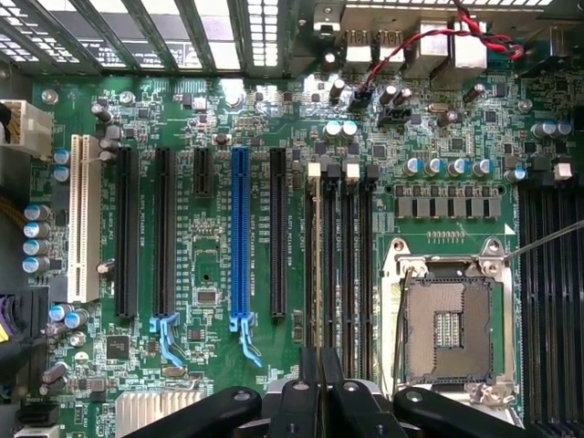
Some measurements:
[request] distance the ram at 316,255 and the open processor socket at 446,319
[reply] roughly 83 millimetres
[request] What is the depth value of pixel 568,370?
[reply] roughly 203 millimetres
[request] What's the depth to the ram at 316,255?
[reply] roughly 198 millimetres
